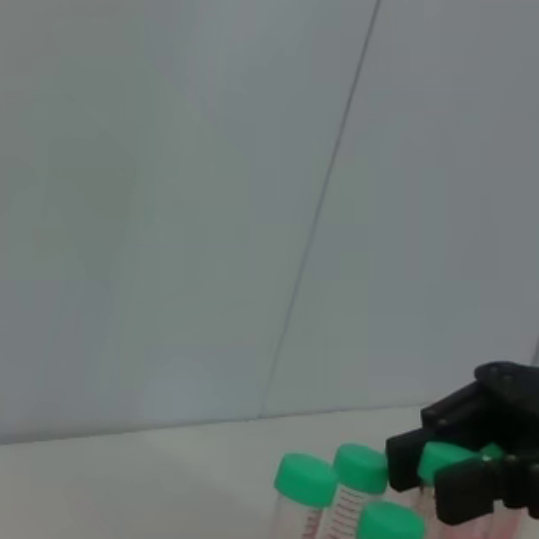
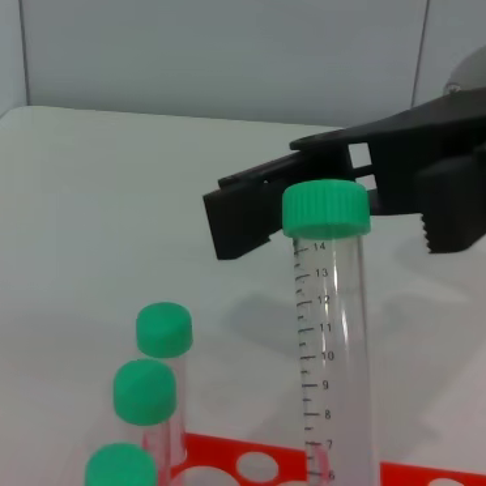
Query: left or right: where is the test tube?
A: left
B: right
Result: A
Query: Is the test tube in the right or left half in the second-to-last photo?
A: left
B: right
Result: B
